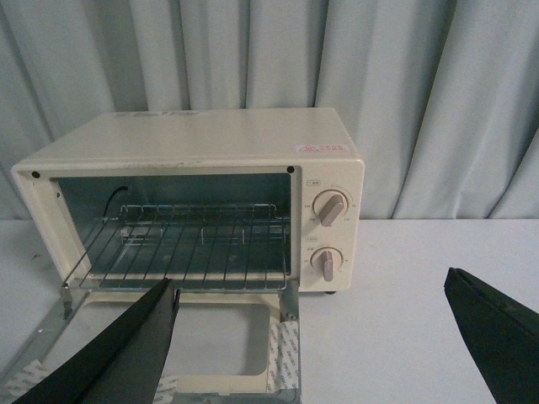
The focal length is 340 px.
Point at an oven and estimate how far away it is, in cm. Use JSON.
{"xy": [232, 204], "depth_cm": 54.0}
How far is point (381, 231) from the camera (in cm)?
55.8
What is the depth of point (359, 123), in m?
0.485
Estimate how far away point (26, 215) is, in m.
0.612
